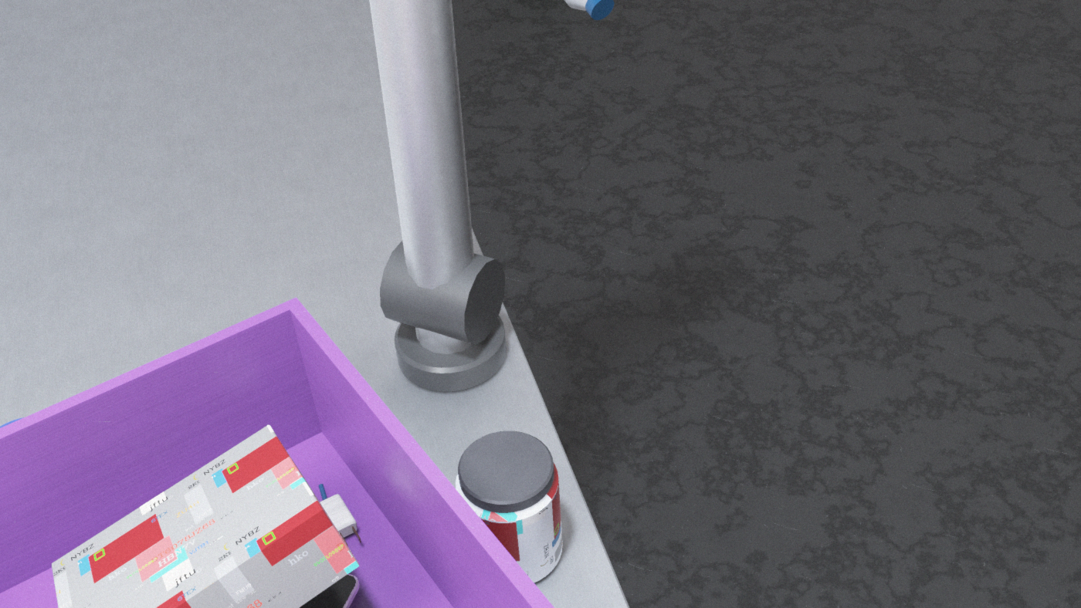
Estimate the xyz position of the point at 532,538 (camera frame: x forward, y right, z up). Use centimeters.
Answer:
(94.5, -0.7, -19.8)

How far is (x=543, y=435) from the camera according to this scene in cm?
112.4

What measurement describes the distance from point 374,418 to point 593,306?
5.304 feet

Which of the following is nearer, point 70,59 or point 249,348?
point 249,348

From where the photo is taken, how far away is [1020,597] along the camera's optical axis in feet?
6.253

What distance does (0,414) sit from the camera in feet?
3.883

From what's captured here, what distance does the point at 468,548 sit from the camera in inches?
33.59

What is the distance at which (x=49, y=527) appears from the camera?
100.1 cm

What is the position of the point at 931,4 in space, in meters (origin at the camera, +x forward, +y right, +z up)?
(3.530, 1.235, 0.948)

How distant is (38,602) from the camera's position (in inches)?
39.34

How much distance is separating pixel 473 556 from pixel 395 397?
1.157 feet

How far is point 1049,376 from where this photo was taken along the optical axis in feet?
7.516

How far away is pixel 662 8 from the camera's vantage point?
11.795ft

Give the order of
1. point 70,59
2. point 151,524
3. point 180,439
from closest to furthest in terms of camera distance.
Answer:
point 151,524 < point 180,439 < point 70,59

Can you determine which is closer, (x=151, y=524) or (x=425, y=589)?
(x=151, y=524)

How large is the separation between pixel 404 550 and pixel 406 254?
288 mm

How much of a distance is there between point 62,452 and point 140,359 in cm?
28.2

